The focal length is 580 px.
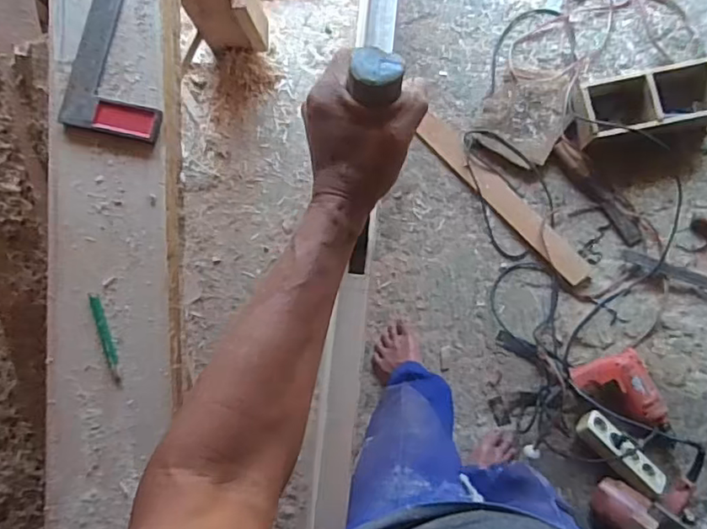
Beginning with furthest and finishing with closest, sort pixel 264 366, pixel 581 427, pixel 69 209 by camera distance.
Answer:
1. pixel 581 427
2. pixel 69 209
3. pixel 264 366

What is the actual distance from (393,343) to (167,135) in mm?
754

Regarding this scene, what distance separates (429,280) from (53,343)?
32.68 inches

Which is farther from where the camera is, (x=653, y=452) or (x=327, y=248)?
(x=653, y=452)

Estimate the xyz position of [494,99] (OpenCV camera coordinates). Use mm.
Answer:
(329, -384, 1345)

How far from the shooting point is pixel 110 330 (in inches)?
26.61

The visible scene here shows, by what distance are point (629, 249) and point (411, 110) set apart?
3.502 feet

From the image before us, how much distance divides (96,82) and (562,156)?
99.4cm

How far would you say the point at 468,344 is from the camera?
1.308 metres

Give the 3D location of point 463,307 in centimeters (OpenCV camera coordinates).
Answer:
(25.1, 9.8, 132.0)

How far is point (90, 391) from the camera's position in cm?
67.2

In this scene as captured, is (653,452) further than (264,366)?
Yes

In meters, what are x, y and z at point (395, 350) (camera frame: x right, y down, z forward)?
(0.095, 0.194, 1.294)

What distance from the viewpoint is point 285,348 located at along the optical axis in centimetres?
38.2

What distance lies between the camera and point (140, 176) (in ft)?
2.284

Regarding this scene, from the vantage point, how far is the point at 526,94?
4.350 feet

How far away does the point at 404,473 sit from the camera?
2.178ft

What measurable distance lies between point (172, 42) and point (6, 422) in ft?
2.963

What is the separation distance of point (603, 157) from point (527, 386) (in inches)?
21.45

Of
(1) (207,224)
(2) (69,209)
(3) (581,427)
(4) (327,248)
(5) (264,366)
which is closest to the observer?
(5) (264,366)

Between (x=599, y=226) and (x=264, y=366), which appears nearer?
(x=264, y=366)

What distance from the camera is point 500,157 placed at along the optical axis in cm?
132.9

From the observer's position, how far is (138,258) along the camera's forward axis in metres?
0.685
